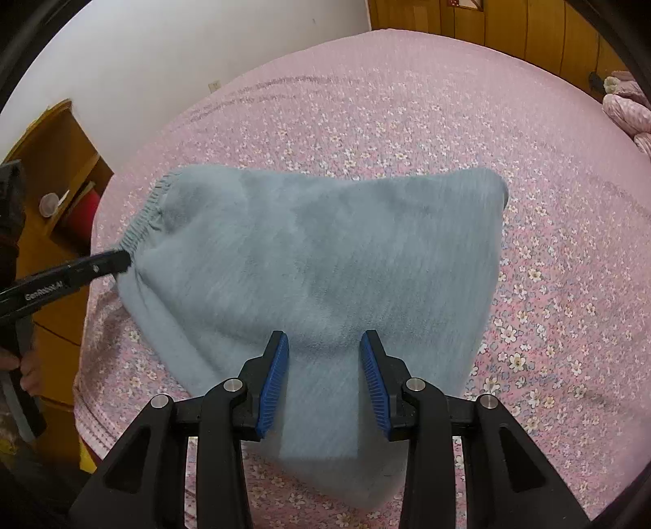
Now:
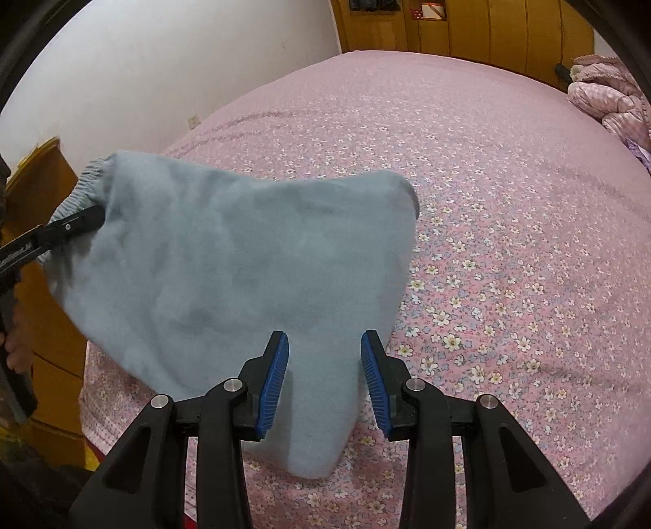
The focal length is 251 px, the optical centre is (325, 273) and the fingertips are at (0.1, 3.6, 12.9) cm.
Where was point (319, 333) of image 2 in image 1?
[395, 347]
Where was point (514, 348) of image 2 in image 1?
[568, 372]
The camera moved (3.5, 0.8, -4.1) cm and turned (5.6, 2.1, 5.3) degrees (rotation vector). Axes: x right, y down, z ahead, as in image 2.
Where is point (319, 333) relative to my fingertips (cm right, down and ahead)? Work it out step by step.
Match in image 1: (395, 347)
Lens distortion: small
Corrected for the turn = (395, 347) rotated by (-5.6, -2.1, -5.3) degrees = (395, 367)
Shift in x = 395 − 319 = 76 px
Pixels from centre = 395 − 325 = 70 px
Depth = (focal length × move right − pixels from centre × move ahead) / shift = (251 × 3.5 − 70 × (-4.1)) / 76 = (878.5 − (-287)) / 76 = 1165.5 / 76 = 15.3 cm
Right of the camera = (x − centre x) × depth / focal length = (319 − 325) × 15.3 / 251 = -0.4 cm
Down from the camera = (y − centre y) × depth / focal length = (333 − 273) × 15.3 / 251 = 3.7 cm
From the fingertips = (right, down, depth) − fingertips = (-0.4, 3.7, 15.3) − (0.1, 3.6, 12.9) = (-0.5, 0.1, 2.4) cm
Would the fingertips close on that exact spot? no
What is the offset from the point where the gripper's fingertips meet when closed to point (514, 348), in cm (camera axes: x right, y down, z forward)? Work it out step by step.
Match in image 1: (568, 372)
Lens distortion: too large to triangulate
Depth by eye ≈ 14.5 cm
Right of the camera ≈ 14.5 cm
Down from the camera ≈ 5.8 cm
From the fingertips = (right, down, depth) − fingertips = (14.5, 5.8, 14.5) − (0.1, 3.6, 12.9) = (14.4, 2.2, 1.6) cm
Would the fingertips close on that exact spot? no
